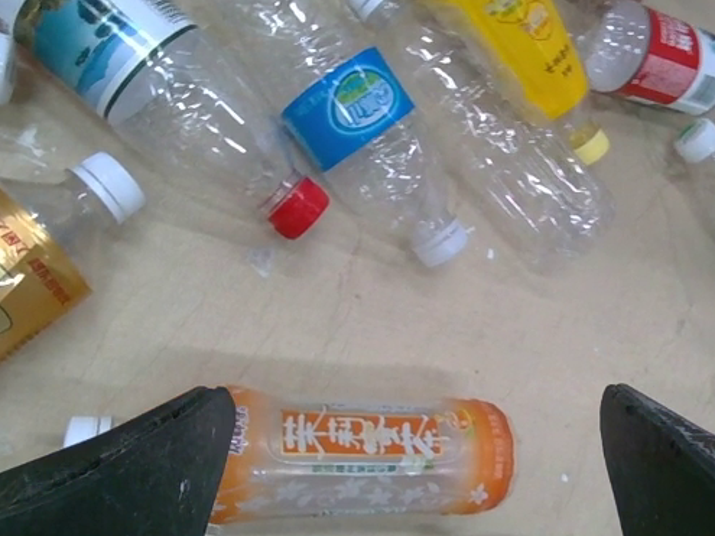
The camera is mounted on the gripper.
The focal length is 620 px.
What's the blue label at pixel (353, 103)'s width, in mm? I'd say 37 mm.
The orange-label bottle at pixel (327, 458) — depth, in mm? Roughly 292 mm.
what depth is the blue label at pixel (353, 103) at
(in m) I'd say 0.314 m.
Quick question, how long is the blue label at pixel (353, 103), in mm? I'd say 60 mm.
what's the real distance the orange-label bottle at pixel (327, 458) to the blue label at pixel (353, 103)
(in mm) Just about 175 mm.
